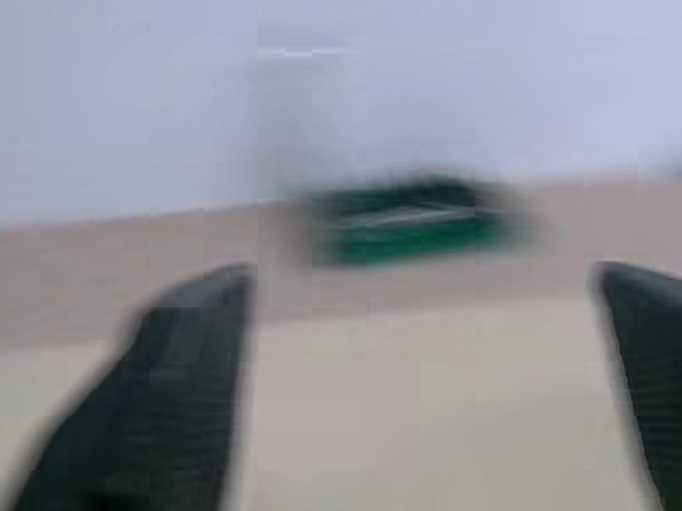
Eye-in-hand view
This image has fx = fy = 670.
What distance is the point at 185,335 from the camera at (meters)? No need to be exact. 0.07
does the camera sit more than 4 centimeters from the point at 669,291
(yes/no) yes
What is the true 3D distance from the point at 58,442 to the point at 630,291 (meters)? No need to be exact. 0.07
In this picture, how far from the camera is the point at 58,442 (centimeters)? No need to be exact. 7
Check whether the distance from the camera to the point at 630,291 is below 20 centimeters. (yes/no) yes
